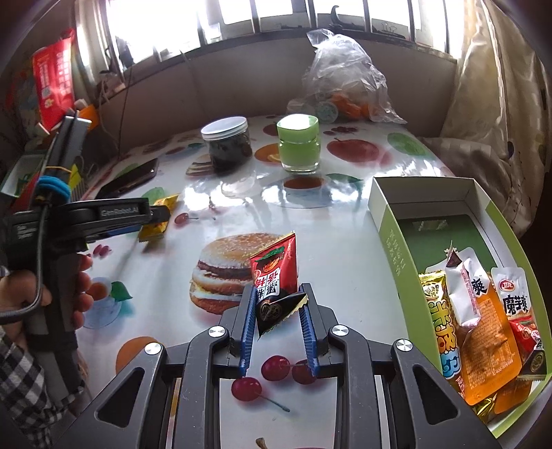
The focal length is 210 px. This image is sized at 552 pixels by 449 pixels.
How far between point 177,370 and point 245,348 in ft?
0.092

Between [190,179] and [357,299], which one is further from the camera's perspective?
[190,179]

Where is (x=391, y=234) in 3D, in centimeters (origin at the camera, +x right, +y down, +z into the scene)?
(9.0, 0.0, 14.8)

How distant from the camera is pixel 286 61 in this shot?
38.2cm

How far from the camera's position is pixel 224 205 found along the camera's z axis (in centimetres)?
23.7

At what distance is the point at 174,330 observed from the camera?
5.70 inches

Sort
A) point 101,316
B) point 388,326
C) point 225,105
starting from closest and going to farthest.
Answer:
1. point 388,326
2. point 101,316
3. point 225,105

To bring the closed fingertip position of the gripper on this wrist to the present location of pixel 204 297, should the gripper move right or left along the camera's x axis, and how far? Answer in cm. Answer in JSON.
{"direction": "left", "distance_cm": 5.9}

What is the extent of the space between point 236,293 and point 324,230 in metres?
0.096

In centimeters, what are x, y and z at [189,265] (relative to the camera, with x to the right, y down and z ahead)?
(-8.0, 2.8, 18.7)

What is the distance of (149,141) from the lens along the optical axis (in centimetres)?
49.3

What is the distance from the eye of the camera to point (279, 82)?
0.418m

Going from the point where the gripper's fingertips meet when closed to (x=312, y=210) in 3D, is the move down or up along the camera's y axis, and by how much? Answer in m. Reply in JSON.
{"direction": "up", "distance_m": 0.062}

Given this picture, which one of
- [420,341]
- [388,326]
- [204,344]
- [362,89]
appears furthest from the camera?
[362,89]

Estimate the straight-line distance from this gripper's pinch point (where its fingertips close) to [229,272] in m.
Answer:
0.062

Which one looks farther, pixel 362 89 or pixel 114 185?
pixel 114 185

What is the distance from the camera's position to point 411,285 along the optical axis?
0.382 feet

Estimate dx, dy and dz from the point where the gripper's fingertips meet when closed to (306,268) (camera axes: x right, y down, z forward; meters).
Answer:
(0.024, -0.009, 0.040)

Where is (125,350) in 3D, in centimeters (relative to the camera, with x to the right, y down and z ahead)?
(-13.2, 10.2, 13.1)

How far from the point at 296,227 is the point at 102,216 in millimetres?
165

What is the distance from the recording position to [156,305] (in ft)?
0.527

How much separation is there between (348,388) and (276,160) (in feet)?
0.939

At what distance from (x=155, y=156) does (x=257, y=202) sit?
1.099ft

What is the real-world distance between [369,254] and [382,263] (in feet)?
0.045

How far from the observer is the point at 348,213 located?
0.203 meters

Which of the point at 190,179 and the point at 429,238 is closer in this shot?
the point at 429,238

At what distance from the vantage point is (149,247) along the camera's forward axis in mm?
210
